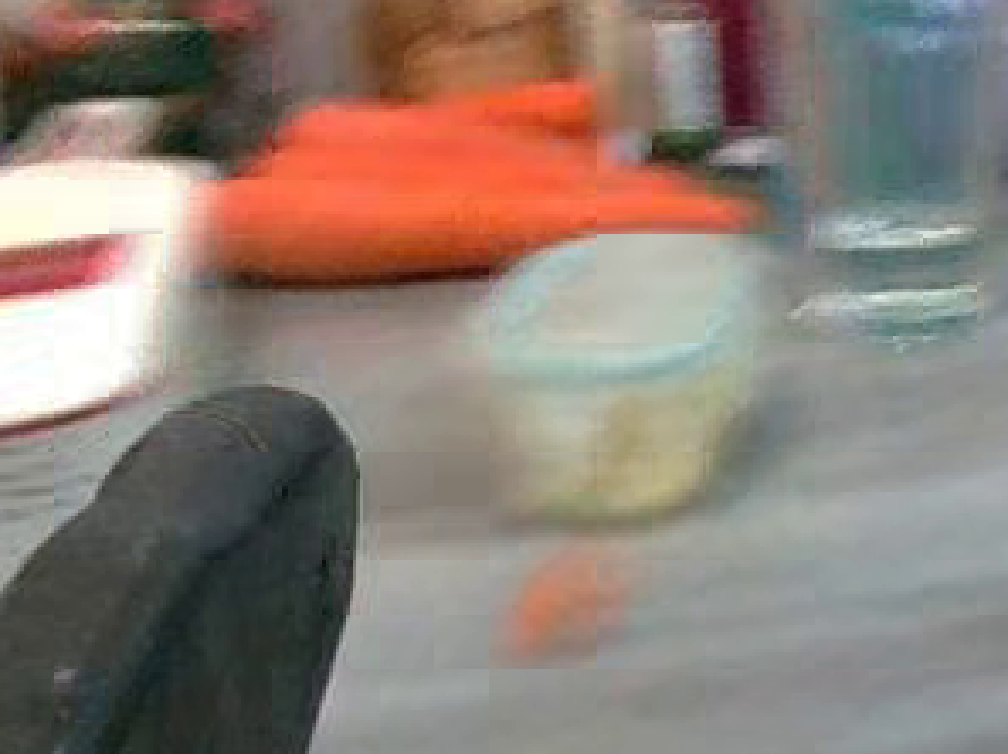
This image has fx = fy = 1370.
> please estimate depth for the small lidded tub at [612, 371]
30.4 centimetres.
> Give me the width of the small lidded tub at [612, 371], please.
6.8 centimetres.
